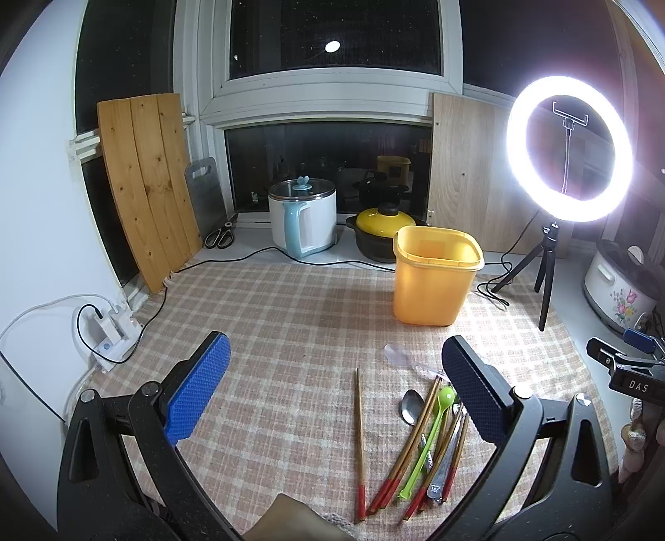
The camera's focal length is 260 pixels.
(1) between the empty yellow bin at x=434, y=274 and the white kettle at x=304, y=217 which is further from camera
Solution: white kettle
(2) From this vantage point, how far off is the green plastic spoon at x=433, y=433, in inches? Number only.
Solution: 9.9
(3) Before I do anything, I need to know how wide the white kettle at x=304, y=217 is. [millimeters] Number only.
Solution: 160
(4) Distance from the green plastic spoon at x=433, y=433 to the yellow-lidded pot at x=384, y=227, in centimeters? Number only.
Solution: 41.3
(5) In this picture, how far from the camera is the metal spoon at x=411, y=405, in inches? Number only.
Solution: 11.5
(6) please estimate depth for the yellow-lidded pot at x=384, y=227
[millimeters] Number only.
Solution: 547
